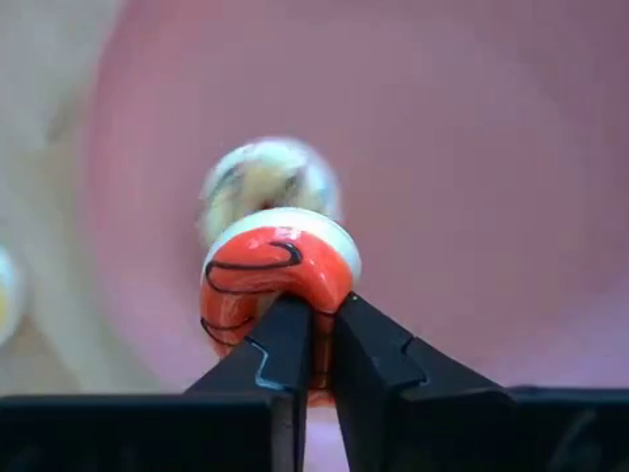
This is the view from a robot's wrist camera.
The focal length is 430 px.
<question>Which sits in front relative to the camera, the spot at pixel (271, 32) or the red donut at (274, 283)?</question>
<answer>The red donut at (274, 283) sits closer.</answer>
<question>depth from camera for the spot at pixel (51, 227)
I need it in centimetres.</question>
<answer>Its depth is about 17.7 cm.</answer>
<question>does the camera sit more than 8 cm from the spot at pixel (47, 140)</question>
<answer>yes</answer>
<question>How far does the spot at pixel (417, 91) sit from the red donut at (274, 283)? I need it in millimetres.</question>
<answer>My estimate is 91 mm.</answer>
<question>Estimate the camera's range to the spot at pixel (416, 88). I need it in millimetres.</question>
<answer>About 145 mm.</answer>
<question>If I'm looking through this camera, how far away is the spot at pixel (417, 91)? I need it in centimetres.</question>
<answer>That's 14.5 cm.</answer>
